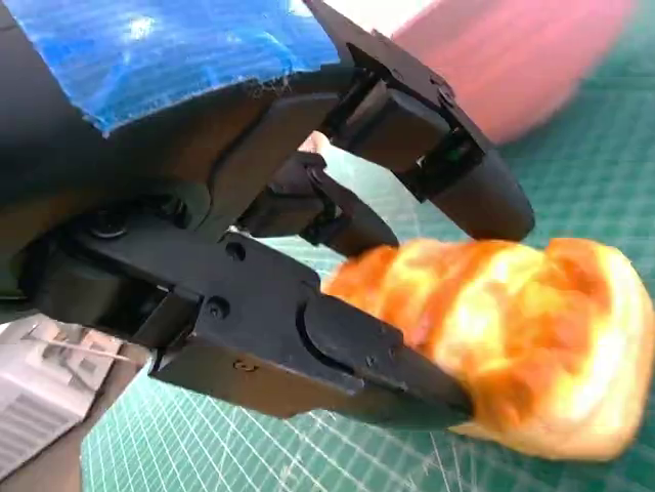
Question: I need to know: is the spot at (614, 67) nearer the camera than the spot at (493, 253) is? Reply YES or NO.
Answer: NO.

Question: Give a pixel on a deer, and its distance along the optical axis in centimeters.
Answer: I can't answer that: there isn't a deer in the photo.

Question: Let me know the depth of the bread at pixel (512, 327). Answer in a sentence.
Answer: The depth of the bread at pixel (512, 327) is 9.7 cm.

